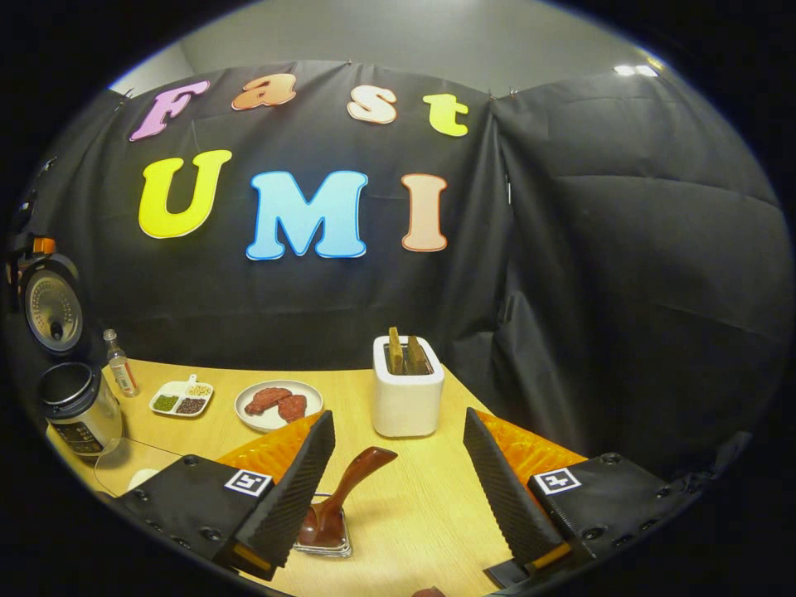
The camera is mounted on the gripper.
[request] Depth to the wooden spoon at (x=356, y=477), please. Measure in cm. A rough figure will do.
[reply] Somewhere near 20 cm.
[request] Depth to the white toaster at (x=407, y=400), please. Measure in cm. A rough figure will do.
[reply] Somewhere near 41 cm.
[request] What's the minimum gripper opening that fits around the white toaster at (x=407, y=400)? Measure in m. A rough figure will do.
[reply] 0.11 m, roughly.
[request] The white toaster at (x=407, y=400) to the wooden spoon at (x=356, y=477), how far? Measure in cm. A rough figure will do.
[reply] Somewhere around 22 cm.
